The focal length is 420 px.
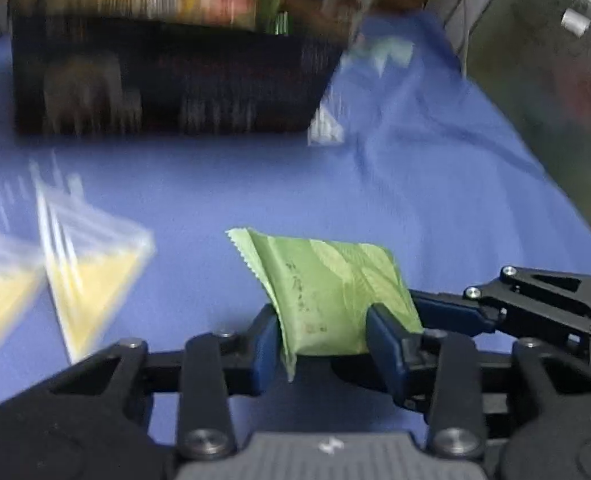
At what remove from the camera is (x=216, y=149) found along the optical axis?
0.26 m

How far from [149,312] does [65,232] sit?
0.06 meters

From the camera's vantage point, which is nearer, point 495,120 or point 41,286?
point 41,286

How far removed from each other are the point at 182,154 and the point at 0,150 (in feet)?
0.37

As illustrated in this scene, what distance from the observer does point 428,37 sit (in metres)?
0.54

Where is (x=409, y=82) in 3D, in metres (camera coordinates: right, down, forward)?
(0.116, -0.162, 0.404)

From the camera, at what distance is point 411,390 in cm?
9.5

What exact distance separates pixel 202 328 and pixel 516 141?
44.7 cm

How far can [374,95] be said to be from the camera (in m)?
0.38

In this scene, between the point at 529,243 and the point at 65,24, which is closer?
the point at 65,24

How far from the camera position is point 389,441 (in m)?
0.06

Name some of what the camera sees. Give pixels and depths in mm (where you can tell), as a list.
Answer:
- open black tin box (166,81): 220 mm
- green leaf-print snack packet (332,286)

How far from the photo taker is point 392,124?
1.107 feet

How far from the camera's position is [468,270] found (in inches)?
10.68

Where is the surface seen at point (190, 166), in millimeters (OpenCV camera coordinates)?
(-62, -42, 239)

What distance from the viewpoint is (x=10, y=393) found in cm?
12.7

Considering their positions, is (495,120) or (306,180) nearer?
(306,180)

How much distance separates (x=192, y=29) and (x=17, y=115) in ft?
0.37
